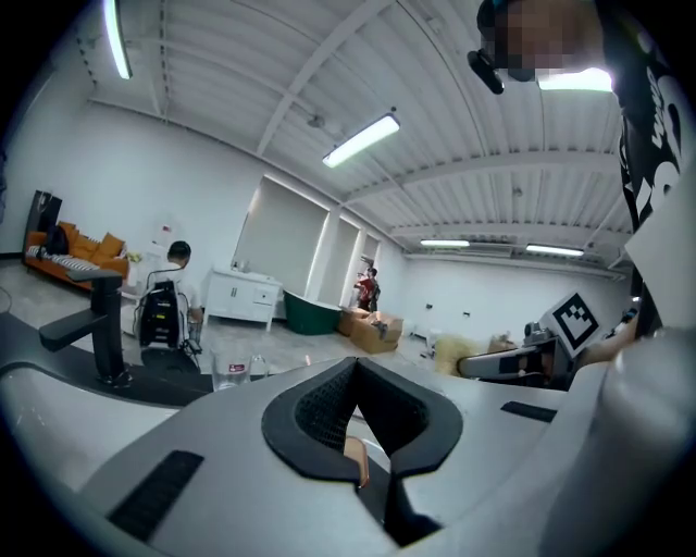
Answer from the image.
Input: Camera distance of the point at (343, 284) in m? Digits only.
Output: 4.00
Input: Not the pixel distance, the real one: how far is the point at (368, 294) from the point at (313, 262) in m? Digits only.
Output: 1.57
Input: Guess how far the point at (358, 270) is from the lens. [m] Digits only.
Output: 4.22
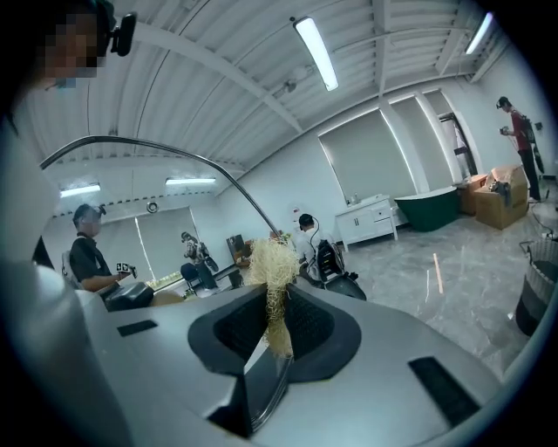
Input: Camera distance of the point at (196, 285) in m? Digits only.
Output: 2.98
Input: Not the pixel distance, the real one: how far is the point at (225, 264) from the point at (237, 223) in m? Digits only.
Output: 1.58
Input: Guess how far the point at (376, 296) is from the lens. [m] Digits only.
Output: 1.02
